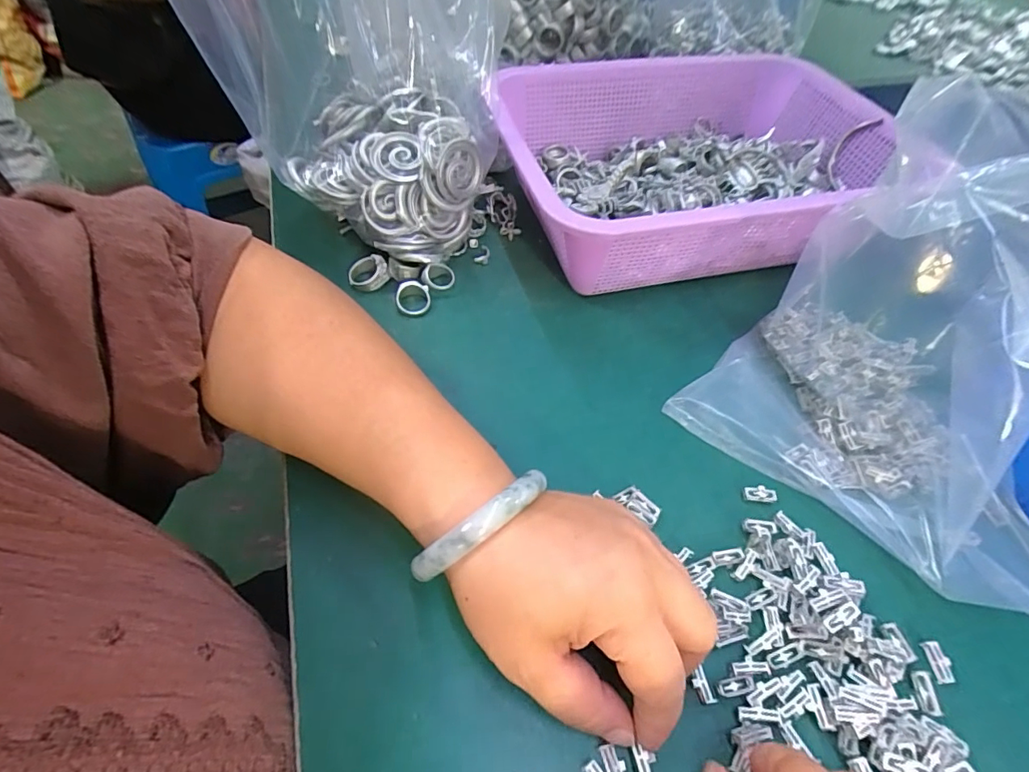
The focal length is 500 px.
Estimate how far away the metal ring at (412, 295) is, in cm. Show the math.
Edge pixels: (412, 279), (412, 317)
Real size ≈ 2.6 cm
Apparent size = 317 − 279 = 38 px
Distance from the camera = focal length × real size ÷ apparent size = 500 × 2.6 ÷ 38 = 34.2 cm
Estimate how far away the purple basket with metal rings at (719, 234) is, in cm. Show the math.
Edge pixels: (512, 164), (895, 138)
Real size ≈ 30.4 cm
Apparent size = √((895 − 512)² + (164 − 138)²) = 384 px
Distance from the camera = focal length × real size ÷ apparent size = 500 × 30.4 ÷ 384 = 39.6 cm
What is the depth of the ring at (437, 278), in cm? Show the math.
Edge pixels: (420, 277), (455, 278)
Real size ≈ 2.5 cm
Apparent size = √((455 − 420)² + (278 − 277)²) = 35 px
Distance from the camera = focal length × real size ÷ apparent size = 500 × 2.5 ÷ 35 = 35.7 cm
